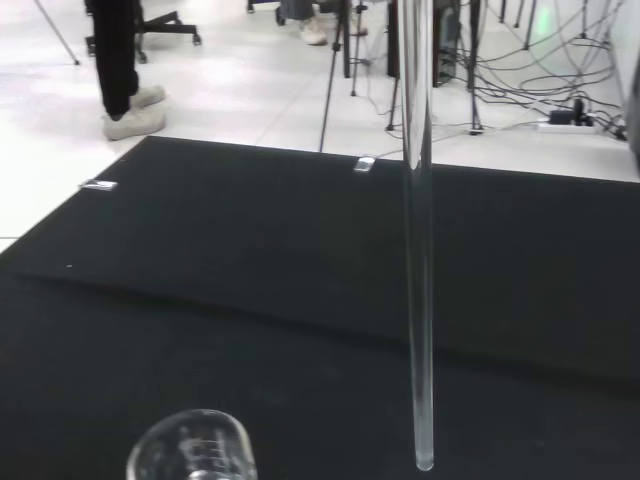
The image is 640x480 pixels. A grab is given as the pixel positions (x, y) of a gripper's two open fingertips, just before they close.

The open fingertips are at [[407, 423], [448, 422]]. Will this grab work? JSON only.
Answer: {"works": true}

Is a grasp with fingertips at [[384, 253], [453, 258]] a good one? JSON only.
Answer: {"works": true}

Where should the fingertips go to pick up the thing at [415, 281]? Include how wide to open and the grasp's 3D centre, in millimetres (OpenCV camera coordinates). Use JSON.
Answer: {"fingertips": [[383, 263], [454, 258]], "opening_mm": 46, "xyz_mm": [63, 13, 398]}

